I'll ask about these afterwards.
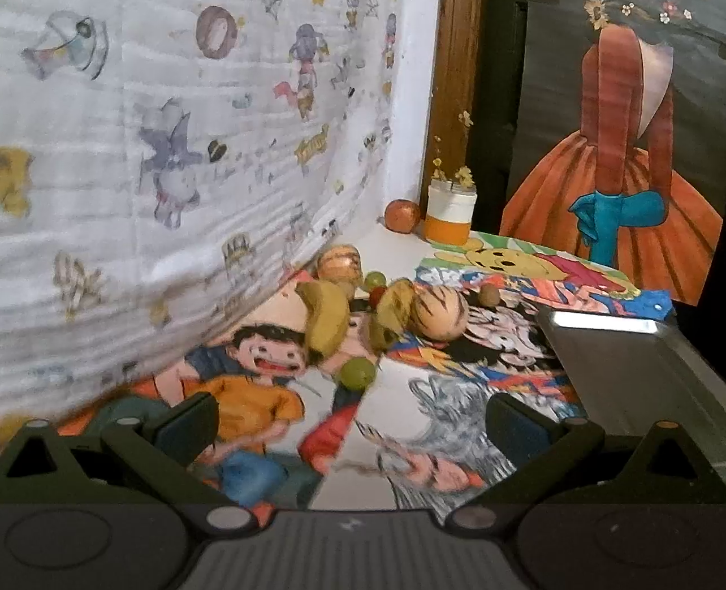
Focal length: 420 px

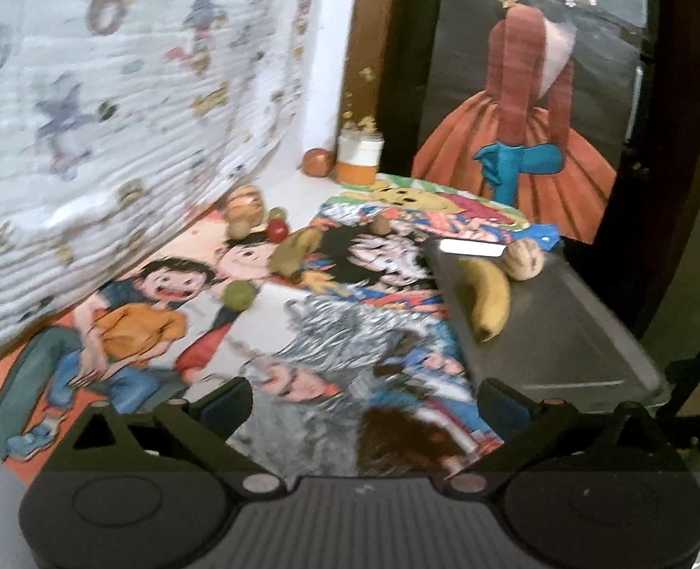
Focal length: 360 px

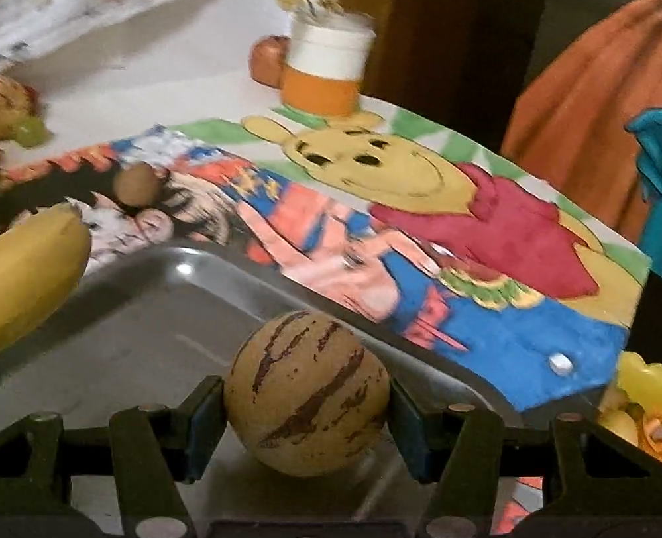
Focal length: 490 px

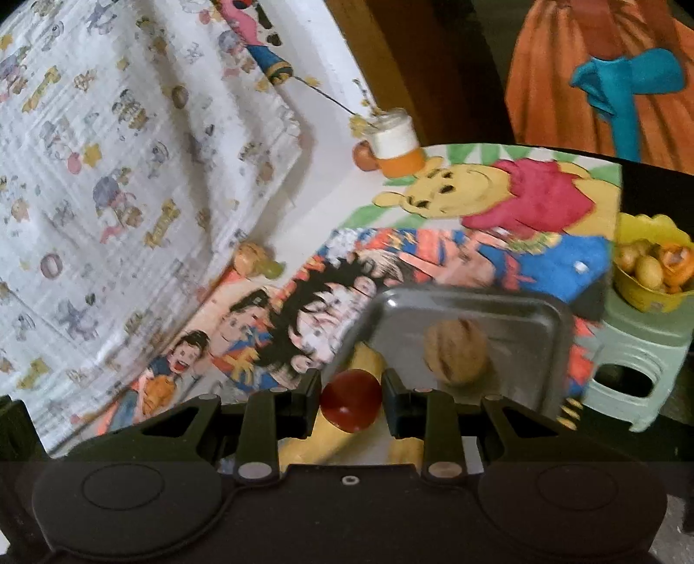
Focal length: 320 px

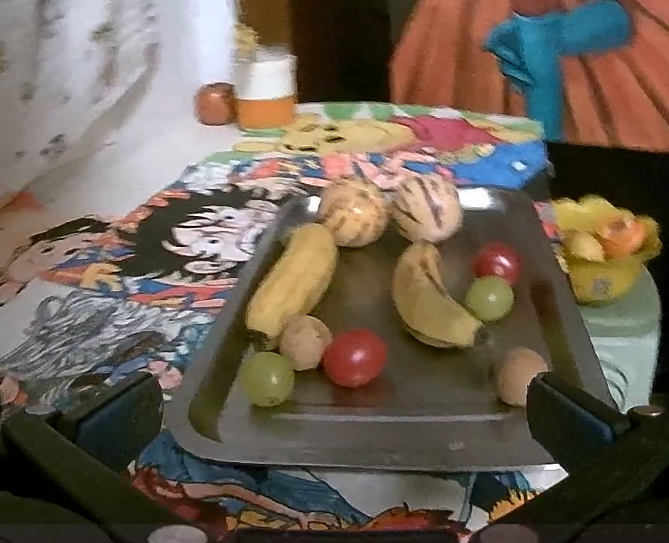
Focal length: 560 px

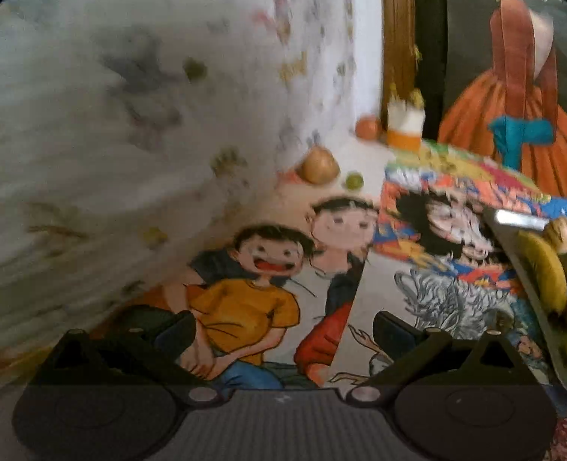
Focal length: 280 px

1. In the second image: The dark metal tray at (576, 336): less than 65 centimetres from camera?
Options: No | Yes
Yes
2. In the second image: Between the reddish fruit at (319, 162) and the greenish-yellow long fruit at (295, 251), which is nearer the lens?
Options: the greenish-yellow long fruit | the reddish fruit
the greenish-yellow long fruit
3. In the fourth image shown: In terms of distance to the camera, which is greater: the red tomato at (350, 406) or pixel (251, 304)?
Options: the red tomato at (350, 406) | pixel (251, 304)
pixel (251, 304)
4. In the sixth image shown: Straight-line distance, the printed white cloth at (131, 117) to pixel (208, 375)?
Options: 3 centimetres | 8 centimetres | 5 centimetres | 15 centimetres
15 centimetres
